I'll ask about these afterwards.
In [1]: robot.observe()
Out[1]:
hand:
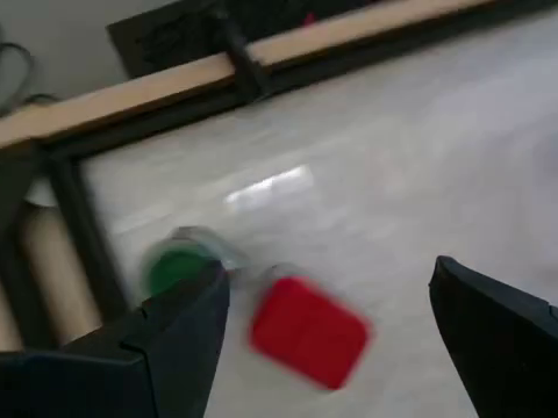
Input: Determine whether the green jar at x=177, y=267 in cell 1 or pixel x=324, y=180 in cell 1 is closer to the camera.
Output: the green jar at x=177, y=267 in cell 1
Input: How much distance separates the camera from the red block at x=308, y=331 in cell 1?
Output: 21.7cm
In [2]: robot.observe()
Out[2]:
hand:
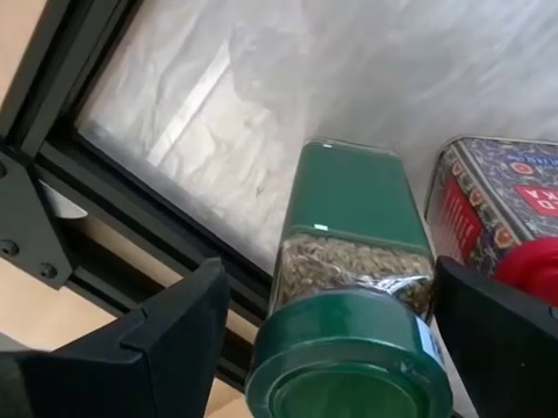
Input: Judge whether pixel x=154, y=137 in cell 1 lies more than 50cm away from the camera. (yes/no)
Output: no
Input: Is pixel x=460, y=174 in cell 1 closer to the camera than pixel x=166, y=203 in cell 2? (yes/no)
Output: no
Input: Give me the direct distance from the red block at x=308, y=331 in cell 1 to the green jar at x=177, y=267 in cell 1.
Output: 8.6cm
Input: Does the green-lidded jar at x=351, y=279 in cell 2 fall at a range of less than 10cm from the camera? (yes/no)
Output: yes
